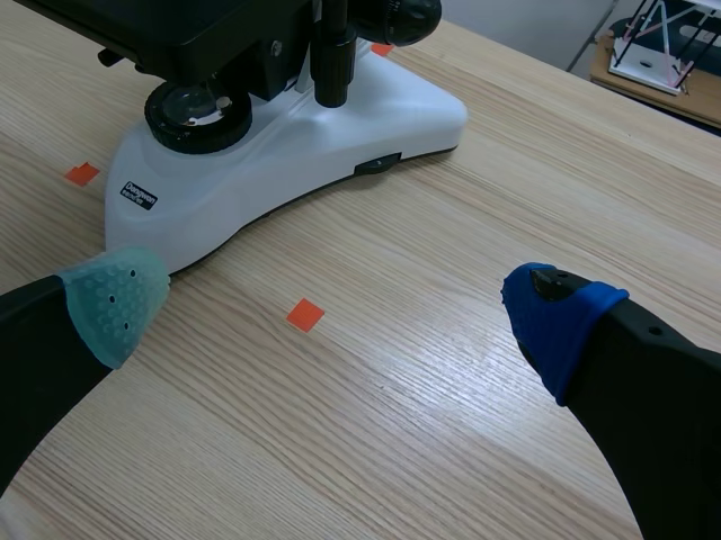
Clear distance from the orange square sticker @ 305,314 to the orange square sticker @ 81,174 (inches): 8 inches
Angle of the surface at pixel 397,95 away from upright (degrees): 80 degrees
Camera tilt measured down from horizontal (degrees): 60 degrees
